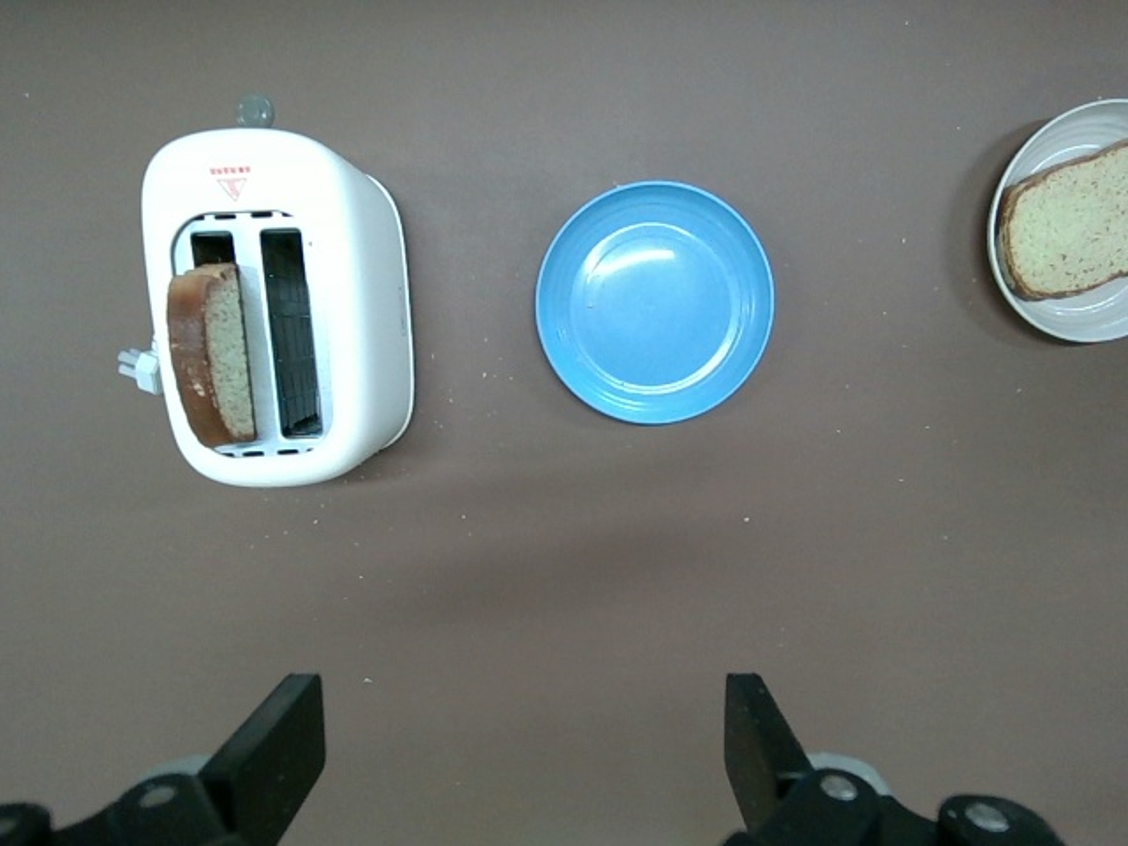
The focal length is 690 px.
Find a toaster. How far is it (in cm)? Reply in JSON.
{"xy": [259, 201], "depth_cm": 40.8}
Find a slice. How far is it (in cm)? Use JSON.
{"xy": [205, 304], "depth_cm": 36.9}
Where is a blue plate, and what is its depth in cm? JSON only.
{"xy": [656, 298], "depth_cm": 58.2}
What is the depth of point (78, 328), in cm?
56.8
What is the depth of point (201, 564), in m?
0.606
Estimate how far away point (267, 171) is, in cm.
40.5
